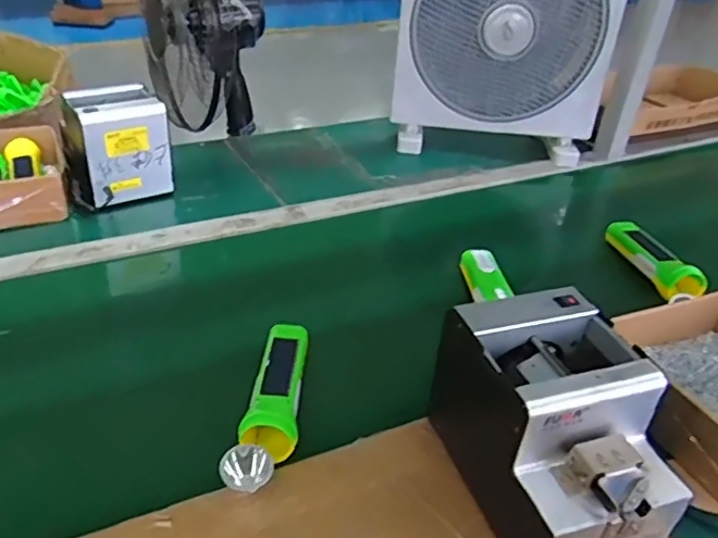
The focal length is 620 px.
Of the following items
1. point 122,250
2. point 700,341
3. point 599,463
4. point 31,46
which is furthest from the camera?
point 31,46

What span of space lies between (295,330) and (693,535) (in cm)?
40.1

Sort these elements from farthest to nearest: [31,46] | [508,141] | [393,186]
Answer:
[31,46] → [508,141] → [393,186]

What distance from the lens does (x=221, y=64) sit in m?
1.174

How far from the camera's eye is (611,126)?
1162 mm

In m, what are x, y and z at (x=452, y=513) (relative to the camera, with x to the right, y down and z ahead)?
(0.077, 0.204, 0.539)

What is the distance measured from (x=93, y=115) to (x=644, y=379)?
743mm

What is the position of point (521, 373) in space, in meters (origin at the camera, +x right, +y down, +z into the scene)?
(0.131, 0.084, 0.523)

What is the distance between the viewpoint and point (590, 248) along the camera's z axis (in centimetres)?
114.4

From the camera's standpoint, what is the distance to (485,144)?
3.744 ft

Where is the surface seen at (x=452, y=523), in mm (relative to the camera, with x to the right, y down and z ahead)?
(76, 210, 532)

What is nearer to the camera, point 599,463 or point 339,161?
point 599,463

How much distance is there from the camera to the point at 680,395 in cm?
58.8

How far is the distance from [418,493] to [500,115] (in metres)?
0.767

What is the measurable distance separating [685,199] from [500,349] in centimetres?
77.6

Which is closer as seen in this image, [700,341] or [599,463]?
[599,463]

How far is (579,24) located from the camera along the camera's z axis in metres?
1.026

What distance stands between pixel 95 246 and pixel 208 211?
0.171m

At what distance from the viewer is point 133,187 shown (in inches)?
35.57

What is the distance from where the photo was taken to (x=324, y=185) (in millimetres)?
1029

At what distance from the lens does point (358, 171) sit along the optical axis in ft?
3.545

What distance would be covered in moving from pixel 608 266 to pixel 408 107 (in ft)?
1.526

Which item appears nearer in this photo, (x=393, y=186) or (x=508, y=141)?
(x=393, y=186)
